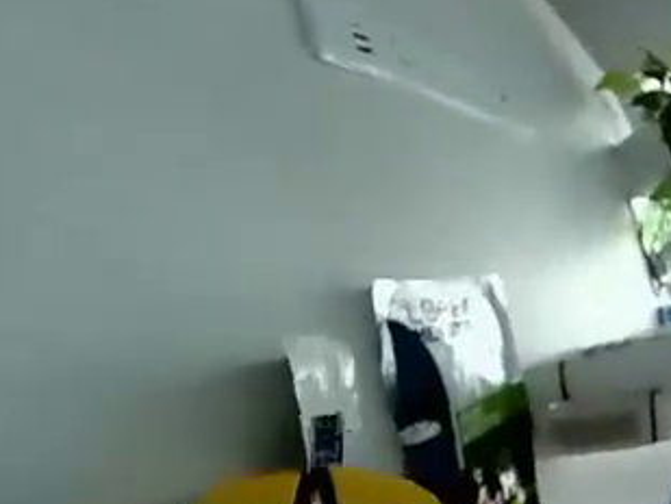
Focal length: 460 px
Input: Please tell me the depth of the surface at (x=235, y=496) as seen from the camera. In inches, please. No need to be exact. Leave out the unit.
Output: 3
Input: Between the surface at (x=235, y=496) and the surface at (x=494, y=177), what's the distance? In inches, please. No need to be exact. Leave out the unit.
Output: 11
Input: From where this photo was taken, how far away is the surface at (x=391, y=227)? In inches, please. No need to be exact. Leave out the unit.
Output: 8
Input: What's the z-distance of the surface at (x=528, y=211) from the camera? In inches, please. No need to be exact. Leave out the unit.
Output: 13
